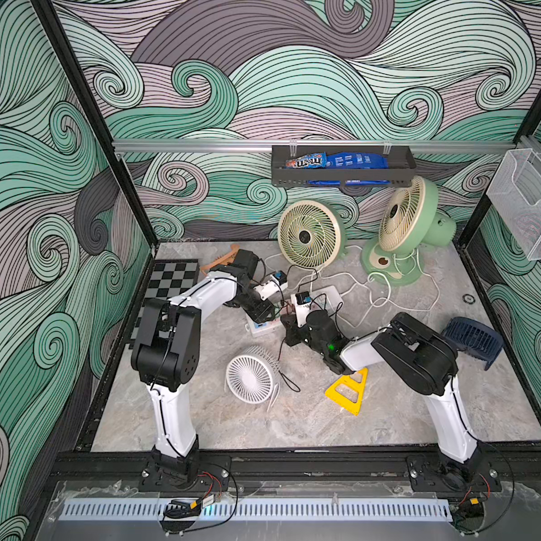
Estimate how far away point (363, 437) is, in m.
0.804
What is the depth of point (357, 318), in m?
1.018
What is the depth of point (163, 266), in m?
1.108
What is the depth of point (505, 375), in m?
0.903
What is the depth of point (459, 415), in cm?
59.6
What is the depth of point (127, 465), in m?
0.772
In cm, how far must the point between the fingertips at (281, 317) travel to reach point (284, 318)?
2.7
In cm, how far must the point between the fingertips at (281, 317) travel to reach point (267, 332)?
6.1
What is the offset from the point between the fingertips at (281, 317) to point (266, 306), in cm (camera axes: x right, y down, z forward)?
-3.5, -4.6, -11.4
